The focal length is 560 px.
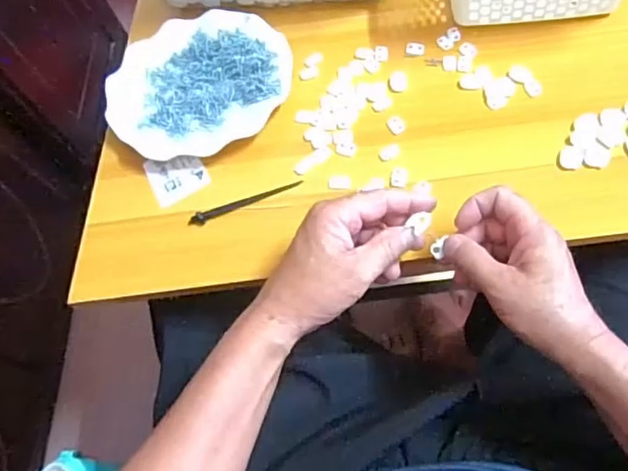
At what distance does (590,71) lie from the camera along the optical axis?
1.640 ft

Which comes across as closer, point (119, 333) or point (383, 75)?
point (383, 75)

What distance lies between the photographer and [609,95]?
487 mm

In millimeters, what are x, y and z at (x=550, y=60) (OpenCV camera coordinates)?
(236, -175, 517)

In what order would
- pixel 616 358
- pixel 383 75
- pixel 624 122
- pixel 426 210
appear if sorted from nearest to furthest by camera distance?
pixel 616 358 → pixel 426 210 → pixel 624 122 → pixel 383 75

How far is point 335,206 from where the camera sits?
411 millimetres

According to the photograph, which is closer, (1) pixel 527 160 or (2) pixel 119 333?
(1) pixel 527 160

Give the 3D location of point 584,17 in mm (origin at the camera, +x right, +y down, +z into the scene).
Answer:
(285, -230, 536)

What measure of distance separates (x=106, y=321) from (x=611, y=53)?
87.1 cm

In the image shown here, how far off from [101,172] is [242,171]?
0.455 ft

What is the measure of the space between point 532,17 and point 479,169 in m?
0.186

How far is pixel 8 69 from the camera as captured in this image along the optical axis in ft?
2.969

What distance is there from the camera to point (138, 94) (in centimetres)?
60.0

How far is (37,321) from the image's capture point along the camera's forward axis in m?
0.956

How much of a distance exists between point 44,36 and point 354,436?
0.853 metres

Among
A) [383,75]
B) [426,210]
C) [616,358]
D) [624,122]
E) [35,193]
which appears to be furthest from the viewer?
[35,193]

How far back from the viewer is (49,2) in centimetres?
99.8

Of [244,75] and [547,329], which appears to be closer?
[547,329]

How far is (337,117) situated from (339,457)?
0.301 m

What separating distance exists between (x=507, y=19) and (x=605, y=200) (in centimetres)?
21.8

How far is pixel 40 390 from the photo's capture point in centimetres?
96.7

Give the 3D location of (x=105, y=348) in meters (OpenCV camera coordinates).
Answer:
(-0.331, 0.177, 1.019)

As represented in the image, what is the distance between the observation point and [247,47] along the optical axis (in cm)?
59.2
